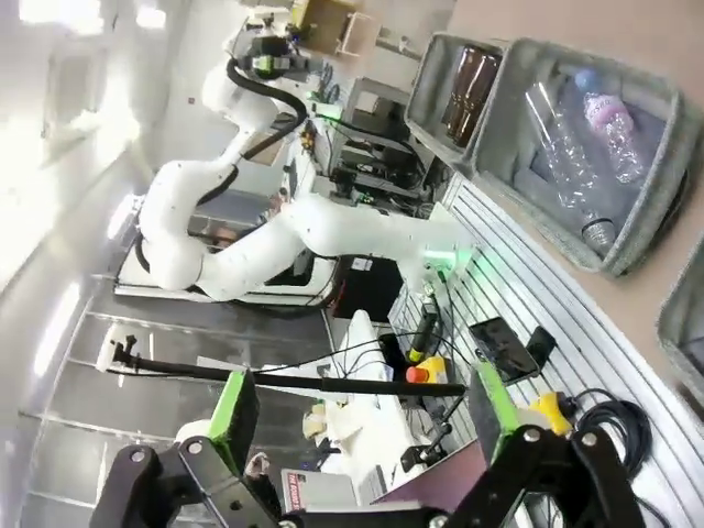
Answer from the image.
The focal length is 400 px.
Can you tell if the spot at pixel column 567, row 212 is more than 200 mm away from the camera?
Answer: Yes
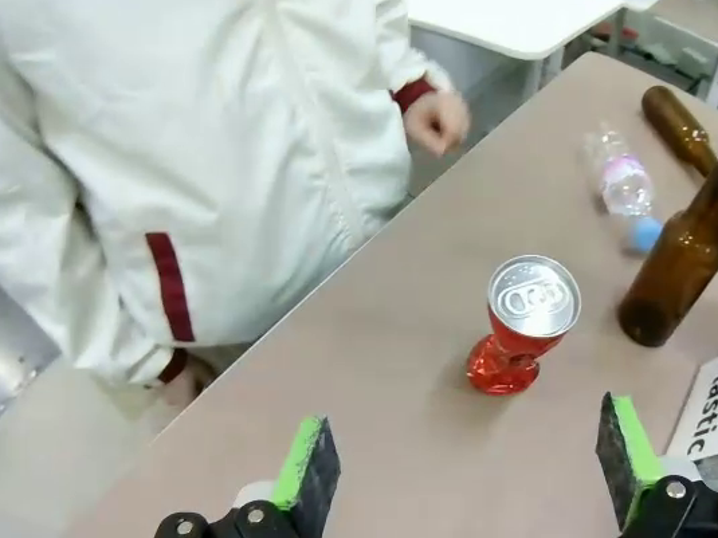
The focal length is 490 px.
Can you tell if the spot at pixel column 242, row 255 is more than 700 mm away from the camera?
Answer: No
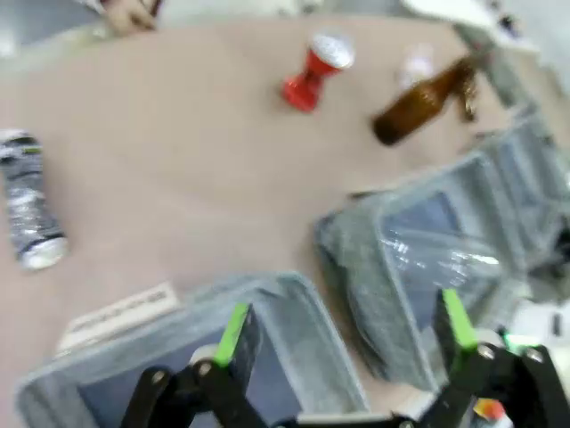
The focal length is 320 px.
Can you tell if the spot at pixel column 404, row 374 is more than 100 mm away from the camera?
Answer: Yes
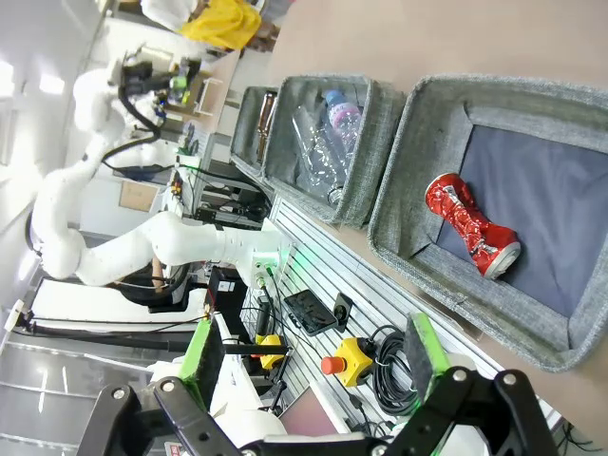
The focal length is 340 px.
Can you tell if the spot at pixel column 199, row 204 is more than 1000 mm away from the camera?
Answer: Yes
